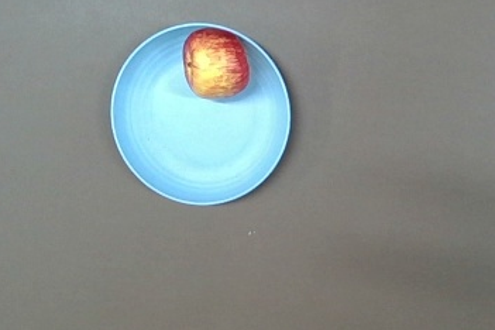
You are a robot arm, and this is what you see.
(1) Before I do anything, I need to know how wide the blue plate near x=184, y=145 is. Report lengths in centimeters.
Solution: For the blue plate near x=184, y=145, the width is 20.1 cm.
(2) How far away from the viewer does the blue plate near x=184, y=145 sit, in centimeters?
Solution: From where the picture was taken, the blue plate near x=184, y=145 is about 62.5 cm away.
